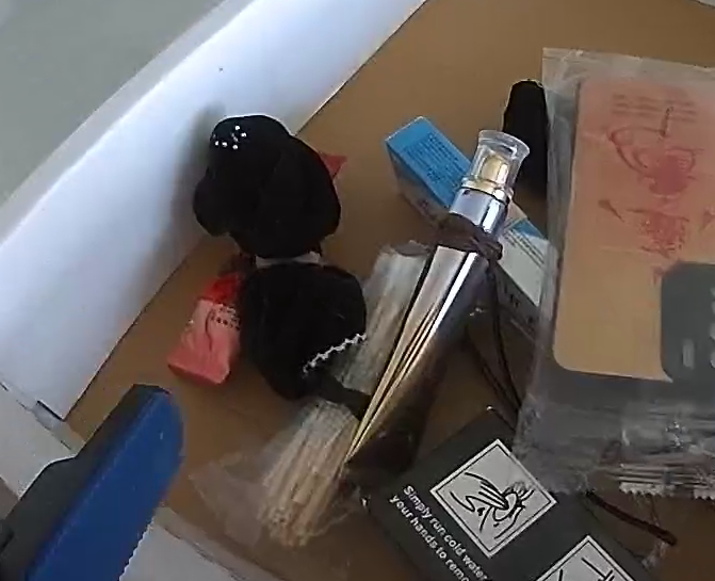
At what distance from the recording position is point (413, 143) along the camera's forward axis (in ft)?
0.954

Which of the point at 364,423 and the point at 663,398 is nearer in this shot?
the point at 663,398

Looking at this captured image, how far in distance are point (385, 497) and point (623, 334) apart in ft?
0.334

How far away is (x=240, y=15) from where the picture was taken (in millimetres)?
269

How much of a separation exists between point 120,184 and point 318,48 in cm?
13.7

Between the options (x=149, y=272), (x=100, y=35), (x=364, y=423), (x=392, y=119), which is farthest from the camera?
(x=100, y=35)

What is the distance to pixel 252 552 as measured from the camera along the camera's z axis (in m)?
0.236

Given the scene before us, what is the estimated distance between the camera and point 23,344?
236mm

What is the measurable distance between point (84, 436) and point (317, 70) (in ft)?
0.717

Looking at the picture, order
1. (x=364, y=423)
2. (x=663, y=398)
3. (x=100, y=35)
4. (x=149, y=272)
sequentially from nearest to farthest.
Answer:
(x=663, y=398) → (x=364, y=423) → (x=149, y=272) → (x=100, y=35)

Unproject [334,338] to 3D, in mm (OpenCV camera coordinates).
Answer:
(-9, 18, 247)

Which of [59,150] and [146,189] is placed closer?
[59,150]

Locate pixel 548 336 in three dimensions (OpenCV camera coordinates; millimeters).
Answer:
(68, 17, 228)

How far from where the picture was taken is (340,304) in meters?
0.249

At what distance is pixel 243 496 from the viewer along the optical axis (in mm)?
236

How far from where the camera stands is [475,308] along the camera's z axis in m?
0.250

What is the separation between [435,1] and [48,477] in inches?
15.76

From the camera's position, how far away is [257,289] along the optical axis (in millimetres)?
262

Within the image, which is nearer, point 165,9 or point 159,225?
point 159,225

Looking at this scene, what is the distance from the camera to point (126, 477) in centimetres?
9.1

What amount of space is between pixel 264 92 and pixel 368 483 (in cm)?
18.9

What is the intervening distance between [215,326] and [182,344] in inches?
0.74

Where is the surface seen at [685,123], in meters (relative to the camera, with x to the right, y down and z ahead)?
(0.148, -0.074, 0.263)
